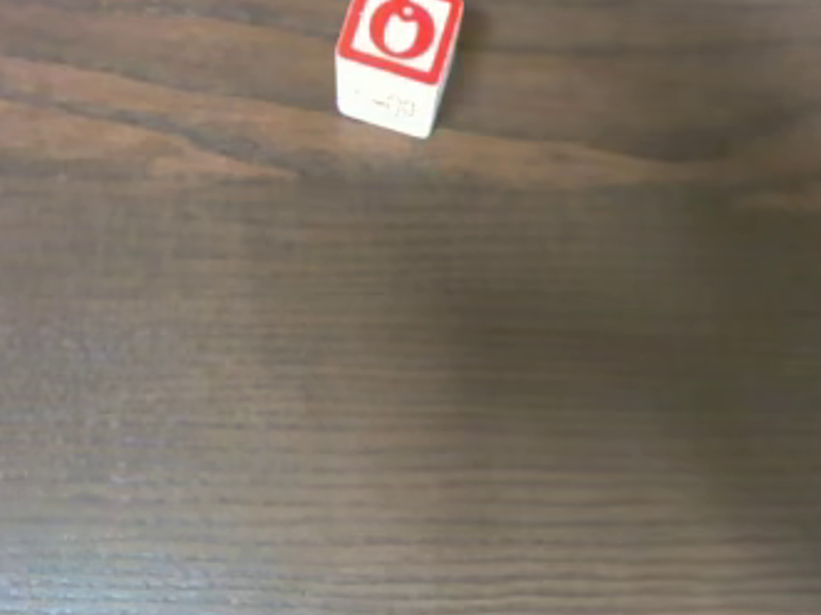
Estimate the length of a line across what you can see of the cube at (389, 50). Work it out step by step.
Actual size ≈ 3.1 cm
Edge pixels: (340, 36), (449, 69)
Size in the image = √((449 − 340)² + (69 − 36)²) = 114 px
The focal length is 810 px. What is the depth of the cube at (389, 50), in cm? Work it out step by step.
Depth = focal length × actual size / size in the image = 810 × 3.1 / 114 = 22.0 cm
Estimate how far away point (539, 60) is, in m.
0.26
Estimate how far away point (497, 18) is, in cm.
25.8
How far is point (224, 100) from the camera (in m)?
0.24
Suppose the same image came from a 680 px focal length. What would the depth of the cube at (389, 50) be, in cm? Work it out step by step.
Depth = focal length × actual size / size in the image = 680 × 3.1 / 114 = 18.5 cm
